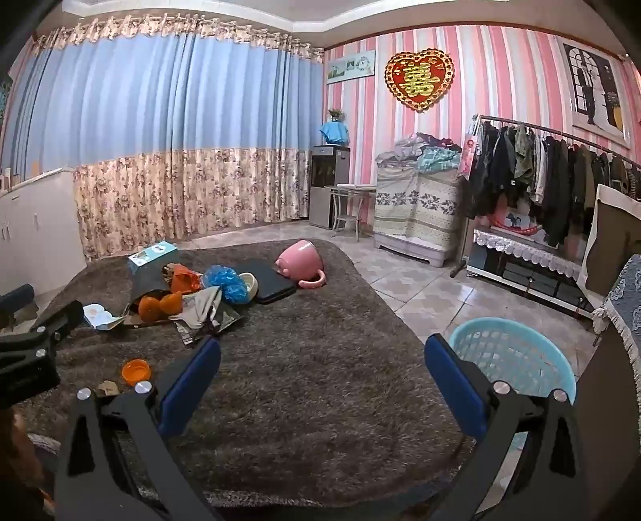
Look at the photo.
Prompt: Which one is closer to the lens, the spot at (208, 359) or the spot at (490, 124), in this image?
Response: spot at (208, 359)

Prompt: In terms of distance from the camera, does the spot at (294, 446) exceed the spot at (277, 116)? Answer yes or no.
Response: no

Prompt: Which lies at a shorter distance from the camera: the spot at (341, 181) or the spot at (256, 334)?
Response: spot at (256, 334)

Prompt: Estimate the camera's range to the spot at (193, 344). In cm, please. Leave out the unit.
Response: 29.4

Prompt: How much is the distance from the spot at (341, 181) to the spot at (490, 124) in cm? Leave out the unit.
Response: 186.3

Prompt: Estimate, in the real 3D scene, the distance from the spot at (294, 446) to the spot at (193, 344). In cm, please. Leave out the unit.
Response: 19.7

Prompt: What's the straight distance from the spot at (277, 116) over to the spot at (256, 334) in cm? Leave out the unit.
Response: 291.6

